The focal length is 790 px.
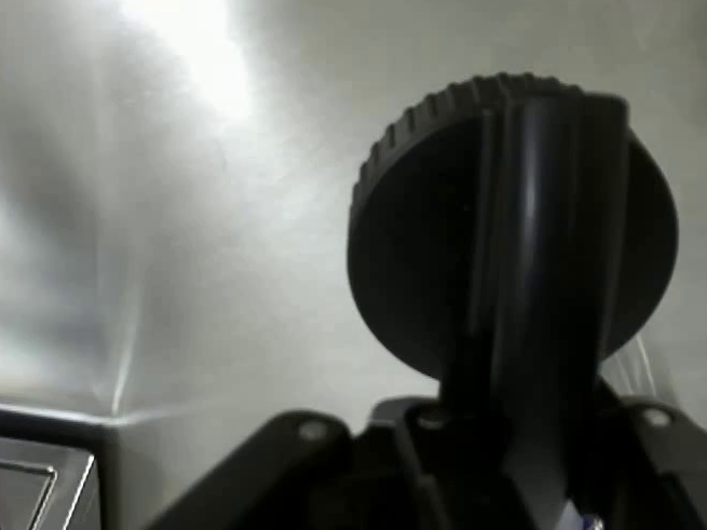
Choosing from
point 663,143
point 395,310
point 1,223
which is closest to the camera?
point 395,310

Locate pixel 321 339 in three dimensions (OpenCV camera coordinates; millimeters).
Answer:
(-21, 50, 523)

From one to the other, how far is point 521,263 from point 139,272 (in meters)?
0.403

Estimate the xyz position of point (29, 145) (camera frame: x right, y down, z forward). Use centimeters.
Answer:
(-18.2, -6.7, 45.0)

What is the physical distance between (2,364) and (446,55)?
0.373 m

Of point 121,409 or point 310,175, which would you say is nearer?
point 310,175

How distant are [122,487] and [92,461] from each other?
6.3 centimetres

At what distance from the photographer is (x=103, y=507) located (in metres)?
0.646

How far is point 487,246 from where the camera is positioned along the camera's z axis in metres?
0.137

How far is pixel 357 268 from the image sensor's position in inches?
6.34

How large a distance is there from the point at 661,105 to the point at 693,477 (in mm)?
346

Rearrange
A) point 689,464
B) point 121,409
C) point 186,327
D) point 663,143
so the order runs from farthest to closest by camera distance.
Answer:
point 121,409 > point 186,327 > point 663,143 > point 689,464

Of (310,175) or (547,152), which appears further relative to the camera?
(310,175)

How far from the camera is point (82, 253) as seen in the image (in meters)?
0.493

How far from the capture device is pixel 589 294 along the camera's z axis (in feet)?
0.428

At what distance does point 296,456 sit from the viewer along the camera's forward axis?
0.115 meters

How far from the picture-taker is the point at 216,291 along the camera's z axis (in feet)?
1.655

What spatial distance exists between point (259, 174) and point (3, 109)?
0.467 feet

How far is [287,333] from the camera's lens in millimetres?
522

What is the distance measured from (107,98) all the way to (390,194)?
0.318m

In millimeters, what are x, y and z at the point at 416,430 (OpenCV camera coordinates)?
(10, 26, 124)

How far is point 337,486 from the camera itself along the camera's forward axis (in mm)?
117

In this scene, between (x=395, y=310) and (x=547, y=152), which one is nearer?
(x=547, y=152)
